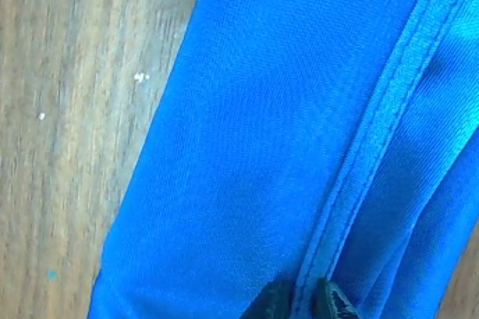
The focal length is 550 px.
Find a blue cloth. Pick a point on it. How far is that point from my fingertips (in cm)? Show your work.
Where the fingertips would meet: pixel (301, 293), depth: about 14.9 cm
Blue cloth: pixel (380, 29), depth: about 11.9 cm
Forward = object depth - fingertip depth = 11.9 - 14.9 = -3.0 cm
Right of the fingertips: about 1.8 cm
Down from the fingertips: about -6.1 cm
Total distance = sqrt(forward^2 + right^2 + down^2) = sqrt((-3.0)^2 + 1.8^2 + (-6.1)^2) = 7.0 cm
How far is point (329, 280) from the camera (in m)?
0.137
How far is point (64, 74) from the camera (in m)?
0.145
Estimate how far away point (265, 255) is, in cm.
14.0
